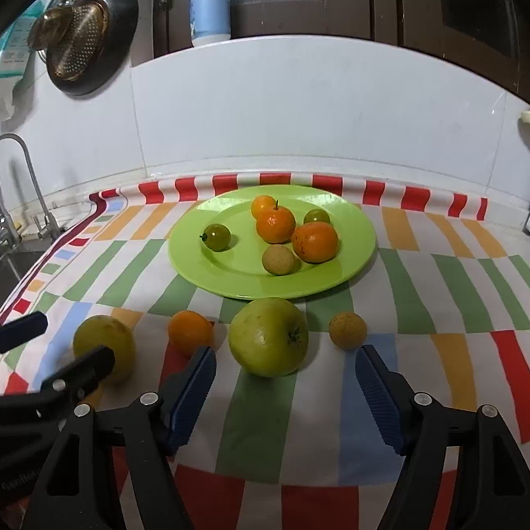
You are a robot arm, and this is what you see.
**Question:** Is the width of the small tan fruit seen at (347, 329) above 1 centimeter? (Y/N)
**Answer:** Y

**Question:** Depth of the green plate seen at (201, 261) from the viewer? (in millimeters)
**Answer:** 226 millimeters

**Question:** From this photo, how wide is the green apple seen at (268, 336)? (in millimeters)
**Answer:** 48 millimeters

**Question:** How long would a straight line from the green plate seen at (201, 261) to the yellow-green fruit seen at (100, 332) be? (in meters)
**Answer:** 0.119 meters

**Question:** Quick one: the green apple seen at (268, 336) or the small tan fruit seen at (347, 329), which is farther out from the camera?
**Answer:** the small tan fruit

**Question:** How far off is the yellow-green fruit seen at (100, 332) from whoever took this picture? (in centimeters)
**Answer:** 12.6 centimeters

